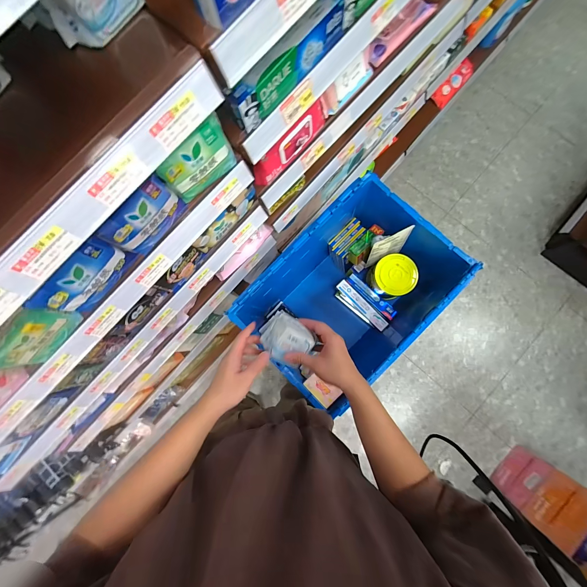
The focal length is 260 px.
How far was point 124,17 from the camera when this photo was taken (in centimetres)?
28.9

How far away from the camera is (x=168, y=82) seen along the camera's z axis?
27.6cm

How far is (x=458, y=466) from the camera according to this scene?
57.57 inches

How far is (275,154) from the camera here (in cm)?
55.0

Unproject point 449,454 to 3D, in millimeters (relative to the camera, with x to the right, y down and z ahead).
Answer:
(878, 908, 1486)

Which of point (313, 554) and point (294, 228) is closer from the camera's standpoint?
point (313, 554)

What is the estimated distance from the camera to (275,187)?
2.039 feet

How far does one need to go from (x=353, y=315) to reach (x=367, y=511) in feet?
2.53

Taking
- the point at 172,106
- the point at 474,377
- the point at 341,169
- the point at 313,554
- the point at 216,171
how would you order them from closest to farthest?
the point at 313,554, the point at 172,106, the point at 216,171, the point at 341,169, the point at 474,377

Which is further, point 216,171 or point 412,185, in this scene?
point 412,185

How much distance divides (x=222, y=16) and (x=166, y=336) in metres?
0.72

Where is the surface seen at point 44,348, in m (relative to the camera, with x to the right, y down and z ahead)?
(-0.397, 0.087, 0.421)

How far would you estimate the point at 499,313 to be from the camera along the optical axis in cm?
158.8

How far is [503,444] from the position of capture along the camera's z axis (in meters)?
1.50

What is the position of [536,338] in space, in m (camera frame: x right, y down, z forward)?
(1.443, 0.270, 1.568)

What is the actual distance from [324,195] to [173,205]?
0.75 meters

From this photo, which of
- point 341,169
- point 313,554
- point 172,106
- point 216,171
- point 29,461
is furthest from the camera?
point 341,169

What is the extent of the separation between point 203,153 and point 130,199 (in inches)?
4.74

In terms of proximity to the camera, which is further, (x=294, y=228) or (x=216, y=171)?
(x=294, y=228)

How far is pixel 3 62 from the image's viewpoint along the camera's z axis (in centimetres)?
29.6

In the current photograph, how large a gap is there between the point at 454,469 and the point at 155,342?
169.6 cm

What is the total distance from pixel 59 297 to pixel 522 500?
1977mm

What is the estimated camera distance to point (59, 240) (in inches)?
11.30
